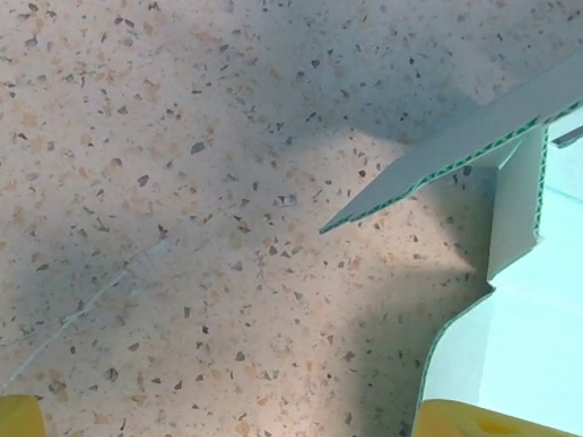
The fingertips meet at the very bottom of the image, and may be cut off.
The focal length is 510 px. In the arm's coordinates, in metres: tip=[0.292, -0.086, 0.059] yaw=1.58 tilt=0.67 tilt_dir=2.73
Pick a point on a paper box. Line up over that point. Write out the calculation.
Paper box: pixel (546, 352)
Going straight down, the gripper lands at: (172, 384)
Gap right in the image ≈ 0.129 m
Gap up in the image ≈ 0.007 m
Image right, in the arm's axes = (cos(yaw), sin(yaw)) = (cos(1.58), sin(1.58)) = (-0.009, 1.000)
Image up, in the arm's axes = (-sin(yaw), cos(yaw)) = (-1.000, -0.009)
Move = gap right · image right + gap up · image up = 0.129 · (-0.009, 1.000) + 0.007 · (-1.000, -0.009) = (-0.008, 0.129) m
Target = tip + move = (0.292, -0.086) + (-0.008, 0.129) = (0.284, 0.043) m
Distance to move = √((-0.008)² + 0.129²) = 0.129 m
Lined up before moving (within 0.02 m)? 0.129 ≥ 0.02, so no
